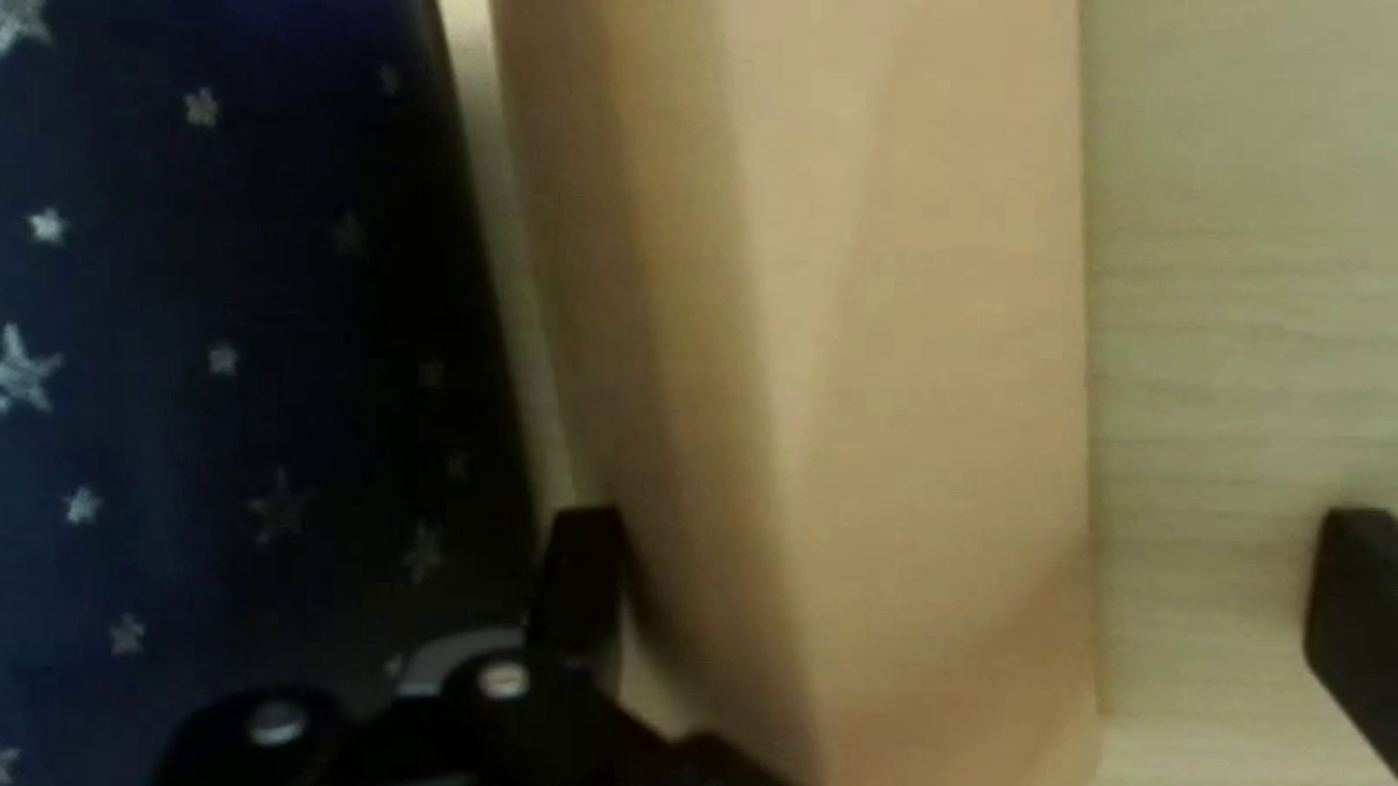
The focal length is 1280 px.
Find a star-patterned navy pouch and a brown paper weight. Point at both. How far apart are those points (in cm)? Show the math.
Star-patterned navy pouch: at (11, 326), depth ≈ 12.2 cm
Brown paper weight: at (831, 238), depth ≈ 11.9 cm
Gap in the image plane ≈ 7.8 cm
Depth gap = 12.2 - 11.9 = 0.3 cm
Total distance = √(gap in the image plane² + depth gap²) = √(7.8² + 0.3²) = 7.8 cm
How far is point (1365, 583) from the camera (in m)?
0.148
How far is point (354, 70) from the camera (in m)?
0.153
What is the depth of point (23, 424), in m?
0.124
